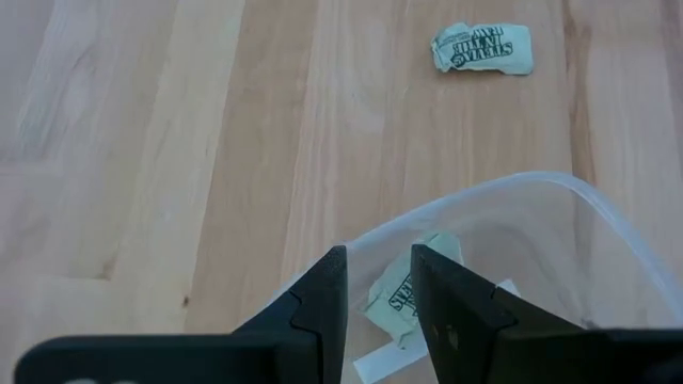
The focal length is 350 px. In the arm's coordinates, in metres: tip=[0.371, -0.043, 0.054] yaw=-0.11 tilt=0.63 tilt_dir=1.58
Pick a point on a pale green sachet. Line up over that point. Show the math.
Pale green sachet: pixel (487, 47)
Where the gripper would land: (376, 269)
Gap right in the image ~ 0.063 m
Gap up in the image ~ 0.117 m
Image right, in the arm's axes = (cos(yaw), sin(yaw)) = (cos(-0.11), sin(-0.11)) = (0.994, -0.110)
Image up, in the arm's axes = (-sin(yaw), cos(yaw)) = (0.110, 0.994)
Move = gap right * image right + gap up * image up = 0.063 * (0.994, -0.110) + 0.117 * (0.110, 0.994) = (0.075, 0.109) m
New position = tip + move = (0.371, -0.043) + (0.075, 0.109) = (0.446, 0.066) m
Distance to move = sqrt(0.075**2 + 0.109**2) = 0.132 m
Lined up before moving (within 0.02 m)? 0.132 >= 0.02, so no
